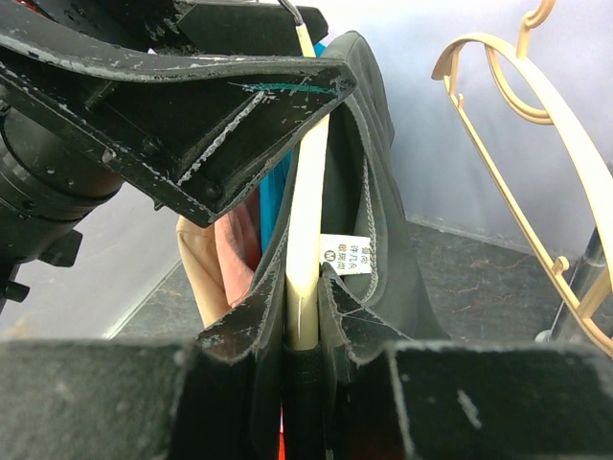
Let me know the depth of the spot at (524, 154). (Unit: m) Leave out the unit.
0.562

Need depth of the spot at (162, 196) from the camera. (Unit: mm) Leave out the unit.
142

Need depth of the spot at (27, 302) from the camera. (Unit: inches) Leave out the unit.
28.1

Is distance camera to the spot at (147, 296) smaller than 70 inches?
Yes.

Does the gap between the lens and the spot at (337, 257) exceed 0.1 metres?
Yes.

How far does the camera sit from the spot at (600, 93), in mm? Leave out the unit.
453

